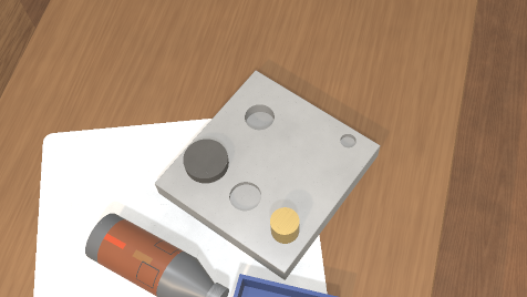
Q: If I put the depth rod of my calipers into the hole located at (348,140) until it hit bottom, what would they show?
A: ~0.7cm
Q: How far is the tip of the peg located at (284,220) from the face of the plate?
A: ~2.6cm
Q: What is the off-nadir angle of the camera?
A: ~29°
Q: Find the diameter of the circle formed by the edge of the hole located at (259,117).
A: ~3.4cm
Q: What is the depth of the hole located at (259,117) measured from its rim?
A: ~1.6cm
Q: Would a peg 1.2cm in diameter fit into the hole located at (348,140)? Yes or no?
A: Yes
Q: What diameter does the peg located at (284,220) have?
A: ~3.0cm
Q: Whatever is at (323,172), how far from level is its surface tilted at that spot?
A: ~0°
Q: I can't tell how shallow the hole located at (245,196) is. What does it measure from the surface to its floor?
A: ~0.7cm
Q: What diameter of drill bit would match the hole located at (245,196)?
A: ~3.4cm
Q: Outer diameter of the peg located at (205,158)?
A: ~4.8cm
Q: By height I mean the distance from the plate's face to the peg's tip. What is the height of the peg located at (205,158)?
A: ~1.2cm
